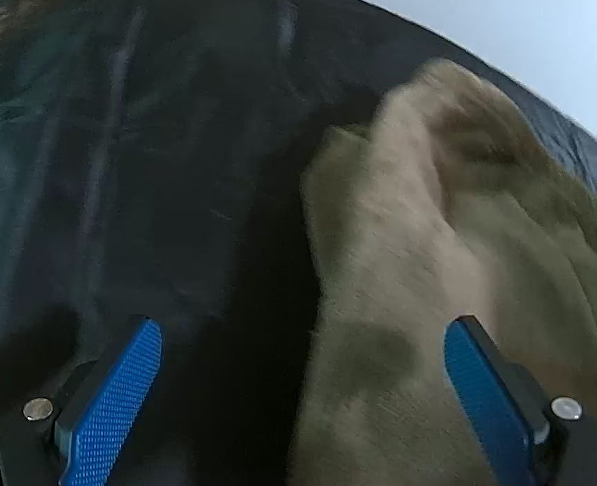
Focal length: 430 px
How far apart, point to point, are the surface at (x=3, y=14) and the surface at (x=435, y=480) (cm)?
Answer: 33.7 centimeters
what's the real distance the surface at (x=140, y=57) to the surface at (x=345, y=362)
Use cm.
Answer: 20.1 centimeters
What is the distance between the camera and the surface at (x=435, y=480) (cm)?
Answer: 11.9 centimeters
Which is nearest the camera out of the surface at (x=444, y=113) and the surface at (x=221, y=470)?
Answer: The surface at (x=221, y=470)
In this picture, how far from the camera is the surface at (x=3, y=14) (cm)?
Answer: 20.5 centimeters
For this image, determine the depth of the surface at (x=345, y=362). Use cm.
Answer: 13.6 centimeters
